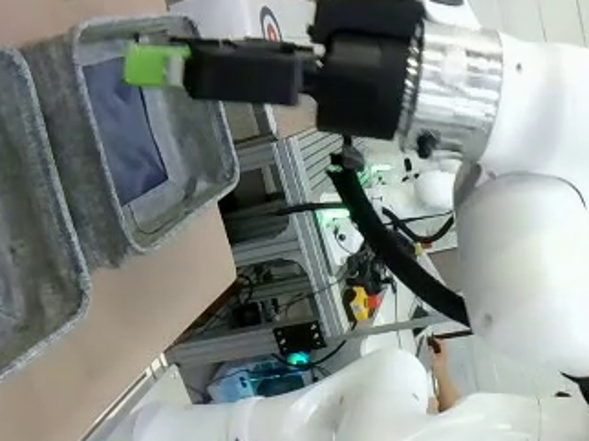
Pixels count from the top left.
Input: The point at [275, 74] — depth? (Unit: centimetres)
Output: ~35.7 centimetres.
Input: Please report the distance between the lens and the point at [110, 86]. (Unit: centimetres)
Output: ~73.8 centimetres.
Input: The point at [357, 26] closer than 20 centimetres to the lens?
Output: No.
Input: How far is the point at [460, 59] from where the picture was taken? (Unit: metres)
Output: ~0.370 metres.
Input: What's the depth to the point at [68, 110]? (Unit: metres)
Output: ~0.558 metres.
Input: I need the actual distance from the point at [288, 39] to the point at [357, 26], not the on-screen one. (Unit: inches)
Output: ~66.6 inches.
